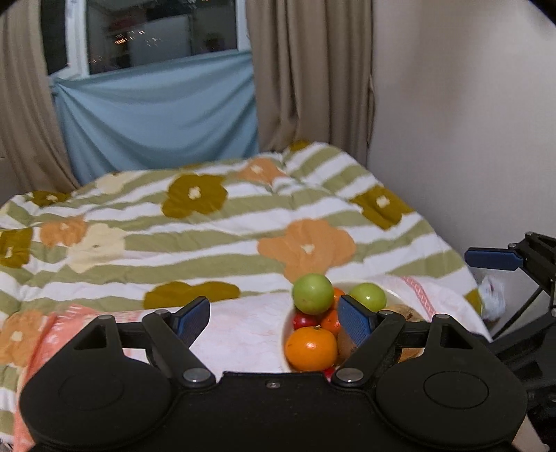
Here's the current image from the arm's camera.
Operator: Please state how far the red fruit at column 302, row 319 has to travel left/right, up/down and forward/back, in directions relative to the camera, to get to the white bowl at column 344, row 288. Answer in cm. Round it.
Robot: right 7 / up 3 / forward 4
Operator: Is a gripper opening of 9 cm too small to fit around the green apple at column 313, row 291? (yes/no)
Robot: no
